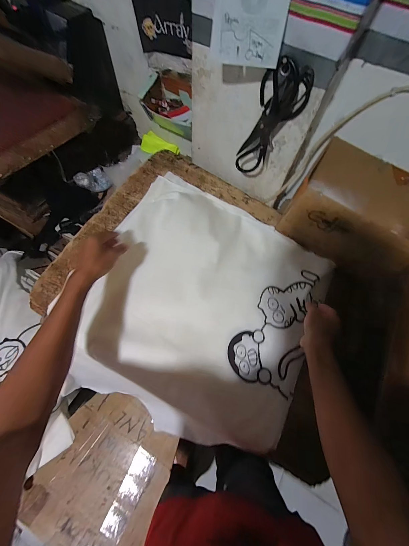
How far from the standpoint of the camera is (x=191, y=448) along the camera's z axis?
1144mm

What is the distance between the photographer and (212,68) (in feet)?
1.743

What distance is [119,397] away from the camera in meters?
0.680

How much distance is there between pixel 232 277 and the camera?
610 millimetres

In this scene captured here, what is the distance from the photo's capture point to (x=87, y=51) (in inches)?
28.66

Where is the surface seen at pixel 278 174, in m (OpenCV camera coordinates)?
(0.207, -0.274, 0.648)

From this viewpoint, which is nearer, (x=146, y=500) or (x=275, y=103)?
(x=275, y=103)

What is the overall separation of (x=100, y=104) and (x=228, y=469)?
1294mm

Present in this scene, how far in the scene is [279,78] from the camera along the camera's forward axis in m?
0.462

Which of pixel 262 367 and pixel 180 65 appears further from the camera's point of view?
pixel 180 65

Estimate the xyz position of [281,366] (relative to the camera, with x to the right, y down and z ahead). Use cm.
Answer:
(18.2, 22.0, 54.4)

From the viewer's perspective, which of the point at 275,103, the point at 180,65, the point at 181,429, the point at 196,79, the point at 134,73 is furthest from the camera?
the point at 134,73

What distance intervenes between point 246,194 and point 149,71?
0.532m

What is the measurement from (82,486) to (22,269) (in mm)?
629

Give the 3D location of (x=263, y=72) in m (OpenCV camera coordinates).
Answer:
(0.124, -0.418, 0.484)

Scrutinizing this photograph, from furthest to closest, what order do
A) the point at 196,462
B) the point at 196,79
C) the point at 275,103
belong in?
the point at 196,462
the point at 196,79
the point at 275,103

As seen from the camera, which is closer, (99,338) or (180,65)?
(99,338)

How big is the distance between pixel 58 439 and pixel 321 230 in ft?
2.947

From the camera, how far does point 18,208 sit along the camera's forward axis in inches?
29.69

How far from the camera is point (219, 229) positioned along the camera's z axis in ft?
2.085

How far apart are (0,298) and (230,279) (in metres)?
0.634

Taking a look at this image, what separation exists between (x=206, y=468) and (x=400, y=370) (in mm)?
1092

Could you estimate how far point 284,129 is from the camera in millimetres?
548
